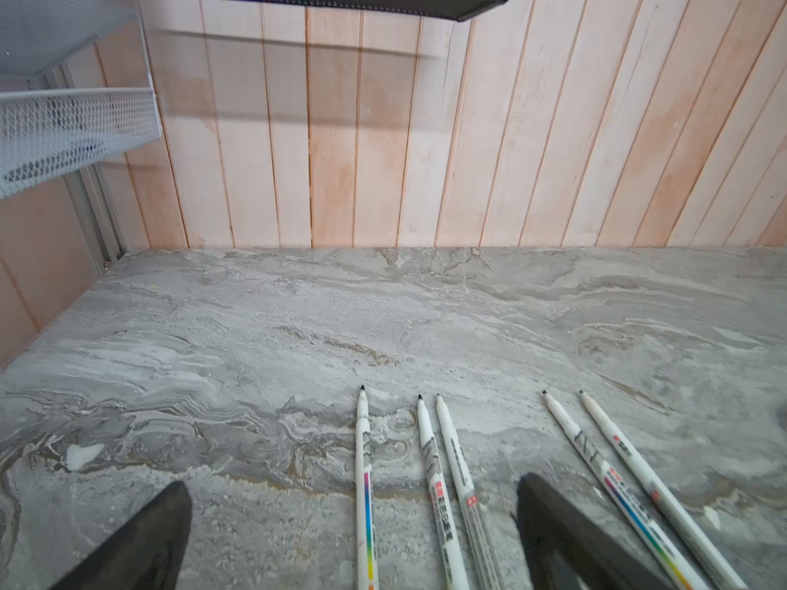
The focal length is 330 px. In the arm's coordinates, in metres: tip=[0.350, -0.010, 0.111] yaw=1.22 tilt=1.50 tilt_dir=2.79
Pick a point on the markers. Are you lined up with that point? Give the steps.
Markers: pixel (364, 486)
Going straight down, the gripper lands: below the picture
Gap right in the picture ≈ 0.008 m
Gap up in the picture ≈ 0.057 m
Picture right, in the arm's axes = (cos(yaw), sin(yaw)) = (cos(1.22), sin(1.22)) = (0.344, 0.939)
Picture up, in the arm's axes = (-sin(yaw), cos(yaw)) = (-0.939, 0.344)
Move = gap right × picture right + gap up × picture up = 0.008 × (0.344, 0.939) + 0.057 × (-0.939, 0.344) = (-0.051, 0.027) m
New position = tip + move = (0.350, -0.010) + (-0.051, 0.027) = (0.299, 0.017) m
Length of the move = √((-0.051)² + 0.027²) = 0.058 m
Lined up (within 0.02 m)? 0.058 ≥ 0.02, so no
